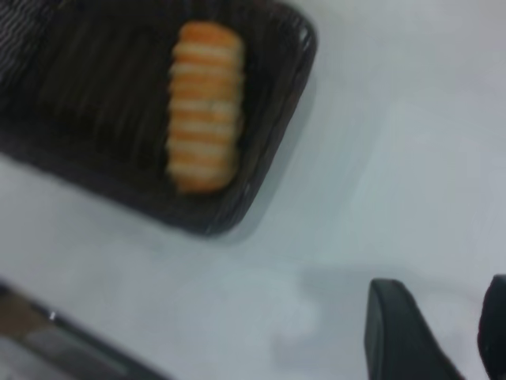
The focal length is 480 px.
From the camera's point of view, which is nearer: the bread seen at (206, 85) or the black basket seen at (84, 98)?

the bread

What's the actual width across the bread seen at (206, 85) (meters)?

about 0.061 m

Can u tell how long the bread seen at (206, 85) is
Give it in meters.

about 0.141 m

